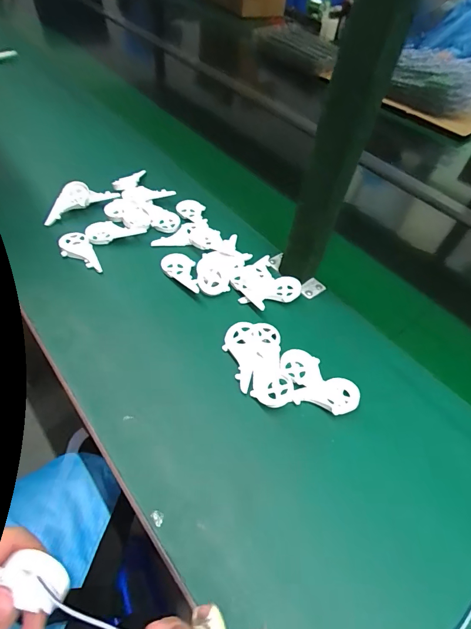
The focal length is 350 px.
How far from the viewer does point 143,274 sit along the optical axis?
53.5cm

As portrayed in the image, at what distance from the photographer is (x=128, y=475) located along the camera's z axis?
36.6cm

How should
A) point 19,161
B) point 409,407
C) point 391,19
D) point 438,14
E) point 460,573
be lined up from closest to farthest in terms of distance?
point 391,19 → point 460,573 → point 409,407 → point 19,161 → point 438,14

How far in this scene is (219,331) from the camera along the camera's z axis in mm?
482

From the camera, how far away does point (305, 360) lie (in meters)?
0.467

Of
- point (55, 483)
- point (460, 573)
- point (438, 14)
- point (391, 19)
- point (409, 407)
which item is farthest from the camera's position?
point (438, 14)

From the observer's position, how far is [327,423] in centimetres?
42.2

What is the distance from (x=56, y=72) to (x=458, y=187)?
1292mm

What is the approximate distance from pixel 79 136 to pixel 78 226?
1.505 ft

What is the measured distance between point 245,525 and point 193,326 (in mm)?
245

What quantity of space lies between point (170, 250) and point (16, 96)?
2.283 ft

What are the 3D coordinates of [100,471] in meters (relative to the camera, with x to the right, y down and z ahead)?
(-0.214, 0.248, 0.560)

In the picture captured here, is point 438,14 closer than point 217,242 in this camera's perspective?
No

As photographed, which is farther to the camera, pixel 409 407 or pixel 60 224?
pixel 60 224

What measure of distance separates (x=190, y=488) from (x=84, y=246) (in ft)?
1.268

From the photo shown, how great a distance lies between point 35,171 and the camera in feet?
2.716

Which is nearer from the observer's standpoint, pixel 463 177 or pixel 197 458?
pixel 197 458

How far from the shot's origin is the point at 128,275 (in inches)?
20.99

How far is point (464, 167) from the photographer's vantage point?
3.796ft

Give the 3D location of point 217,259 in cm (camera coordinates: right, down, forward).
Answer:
(-2.9, -8.6, 55.2)

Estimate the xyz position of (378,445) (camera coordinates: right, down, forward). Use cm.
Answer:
(16.8, 15.3, 41.6)

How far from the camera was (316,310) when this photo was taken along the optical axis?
527 millimetres

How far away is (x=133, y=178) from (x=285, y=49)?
964 mm
